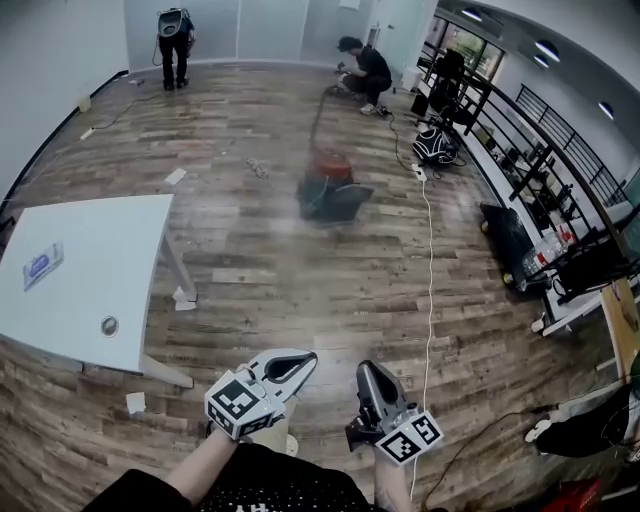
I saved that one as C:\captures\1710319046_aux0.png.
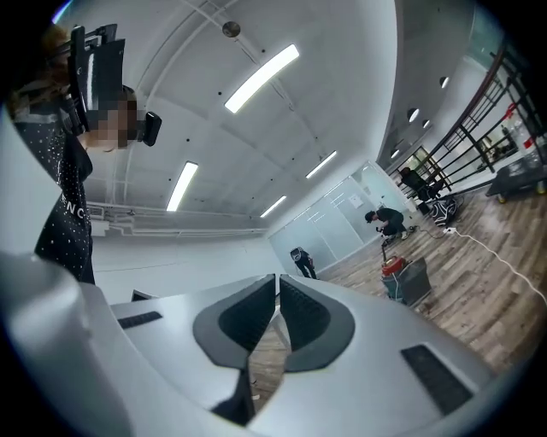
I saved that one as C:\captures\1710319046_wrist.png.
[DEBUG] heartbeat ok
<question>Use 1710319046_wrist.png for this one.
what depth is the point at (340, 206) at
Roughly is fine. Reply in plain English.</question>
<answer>The camera is separated from the point at (340, 206) by 4.5 meters.</answer>
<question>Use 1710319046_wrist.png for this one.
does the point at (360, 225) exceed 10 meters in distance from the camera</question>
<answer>no</answer>
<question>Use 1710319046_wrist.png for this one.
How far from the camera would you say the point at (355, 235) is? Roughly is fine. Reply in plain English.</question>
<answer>The distance from the camera to the point at (355, 235) is 4.2 meters.</answer>
